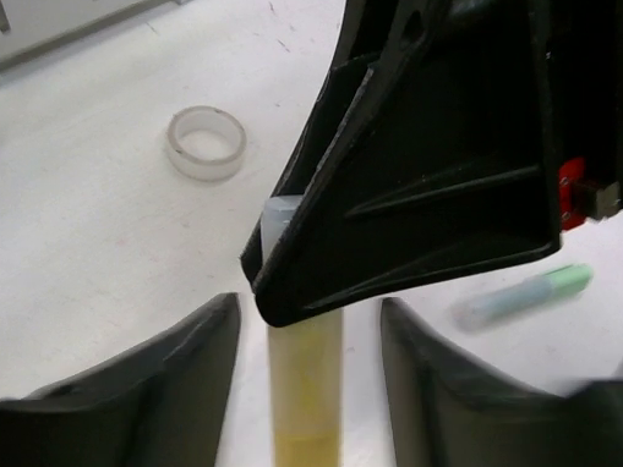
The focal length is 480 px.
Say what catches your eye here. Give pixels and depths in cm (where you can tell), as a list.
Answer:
- translucent yellow cylindrical marker [306, 419]: 14.5 cm
- clear plastic ring [206, 141]
- pale green capped marker [530, 296]: 34.3 cm

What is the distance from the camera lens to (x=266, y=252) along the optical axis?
0.134 meters

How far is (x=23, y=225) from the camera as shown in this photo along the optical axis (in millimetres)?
283

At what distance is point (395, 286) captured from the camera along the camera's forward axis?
0.421 ft

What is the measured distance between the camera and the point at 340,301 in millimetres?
128

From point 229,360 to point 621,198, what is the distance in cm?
11.0

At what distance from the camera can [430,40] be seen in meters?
0.101

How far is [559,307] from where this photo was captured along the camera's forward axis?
36.1 cm

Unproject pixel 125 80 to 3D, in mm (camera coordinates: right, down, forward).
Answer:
(-132, -109, 349)

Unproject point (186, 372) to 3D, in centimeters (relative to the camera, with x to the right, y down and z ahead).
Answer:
(-2.4, 2.7, 9.3)

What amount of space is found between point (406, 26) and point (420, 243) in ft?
0.175

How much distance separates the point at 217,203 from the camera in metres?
0.324

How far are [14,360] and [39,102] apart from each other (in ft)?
0.560

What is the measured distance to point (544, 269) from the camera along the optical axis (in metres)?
0.373

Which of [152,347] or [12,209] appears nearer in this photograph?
[152,347]

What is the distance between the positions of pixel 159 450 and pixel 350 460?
219 mm

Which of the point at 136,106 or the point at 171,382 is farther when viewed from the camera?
the point at 136,106
